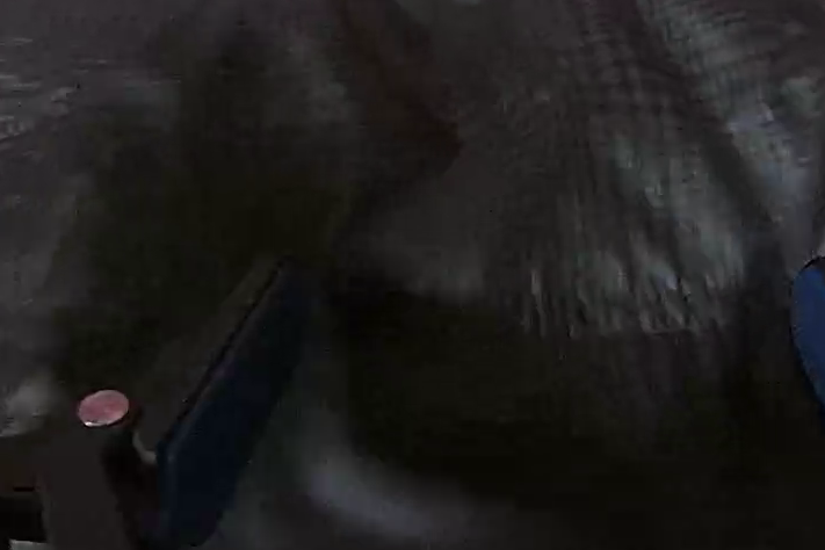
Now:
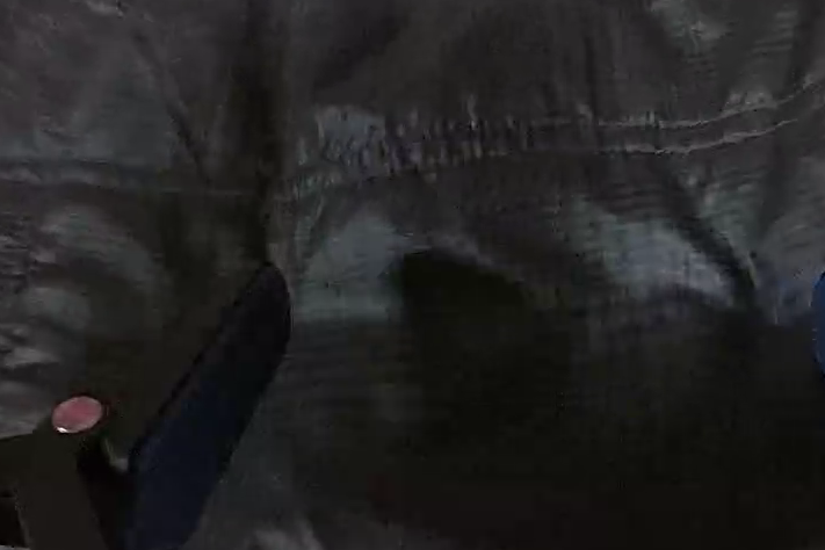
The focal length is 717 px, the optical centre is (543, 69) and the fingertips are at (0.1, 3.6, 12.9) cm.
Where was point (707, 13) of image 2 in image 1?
[780, 103]
